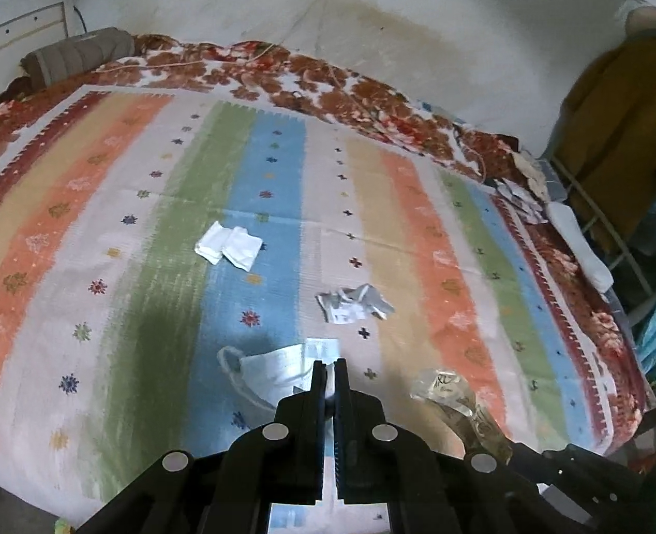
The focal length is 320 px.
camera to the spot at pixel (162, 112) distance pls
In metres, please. About 0.589 metres from the camera.
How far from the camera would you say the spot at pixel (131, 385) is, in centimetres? 25.3 centimetres from the camera.
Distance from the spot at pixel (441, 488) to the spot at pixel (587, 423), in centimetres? 68.3 centimetres
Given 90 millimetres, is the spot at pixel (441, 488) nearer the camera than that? yep
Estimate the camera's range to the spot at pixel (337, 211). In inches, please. Around 21.5 inches.
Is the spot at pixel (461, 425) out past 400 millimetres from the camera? nope
